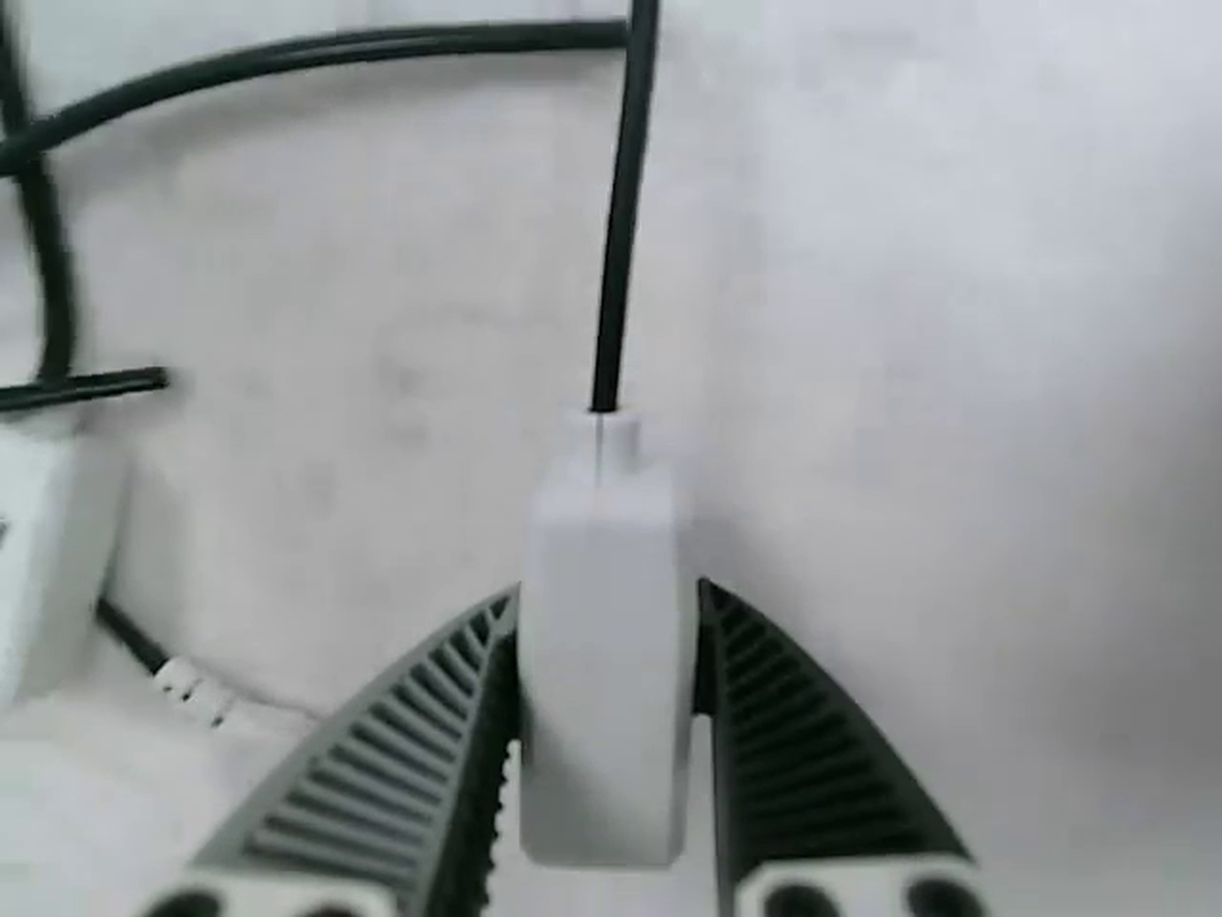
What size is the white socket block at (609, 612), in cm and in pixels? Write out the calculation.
Physical size: about 5.8 cm
Edges: (593, 865), (622, 413)
Size in pixels = sqrt((622 - 593)^2 + (865 - 413)^2) = 453 px
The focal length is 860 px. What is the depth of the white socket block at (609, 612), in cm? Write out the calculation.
Distance from the camera = focal length * physical size / size in pixels = 860 * 5.8 / 453 = 11.0 cm
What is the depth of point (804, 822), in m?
0.085
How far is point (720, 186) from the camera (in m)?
0.129
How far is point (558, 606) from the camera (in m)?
0.108
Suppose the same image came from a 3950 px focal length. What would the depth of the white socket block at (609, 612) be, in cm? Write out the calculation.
Distance from the camera = focal length * physical size / size in pixels = 3950 * 5.8 / 453 = 50.6 cm
